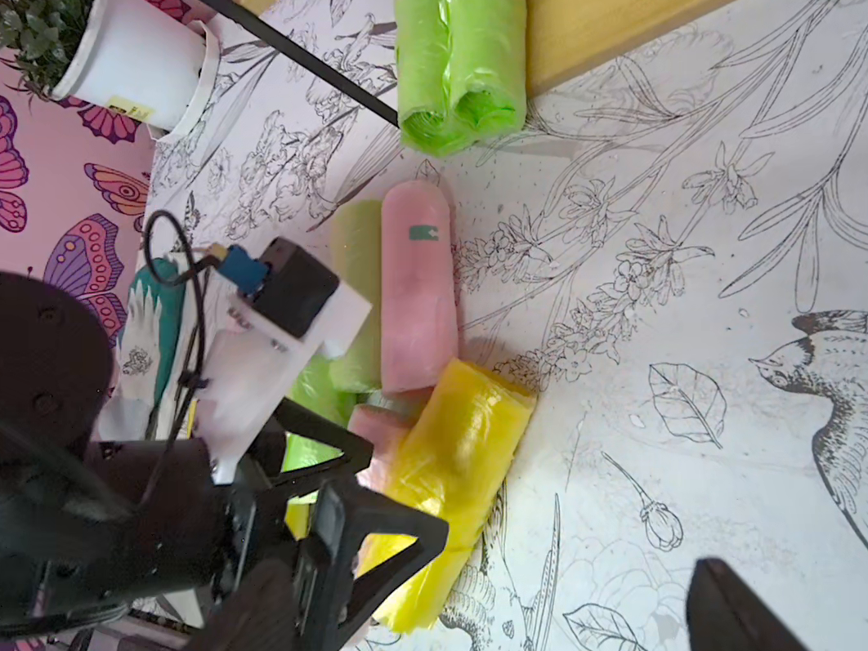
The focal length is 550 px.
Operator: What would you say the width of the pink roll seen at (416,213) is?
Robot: 49 mm.
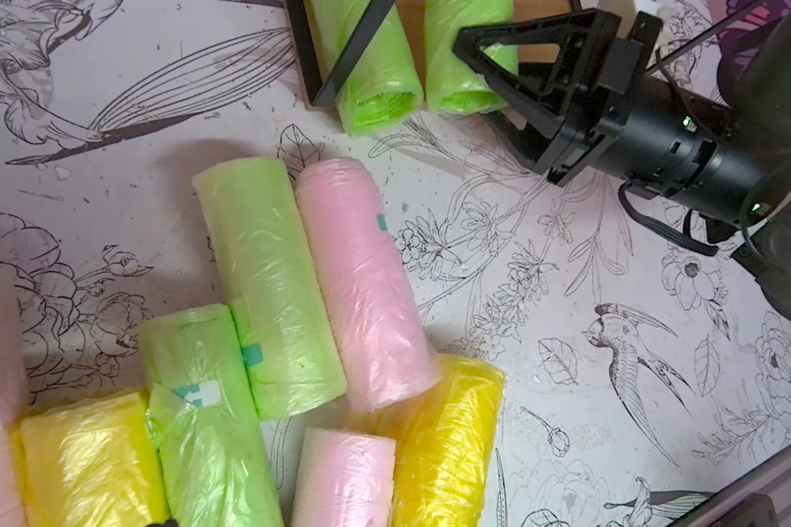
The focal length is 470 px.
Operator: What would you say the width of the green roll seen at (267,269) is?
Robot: 48 mm.
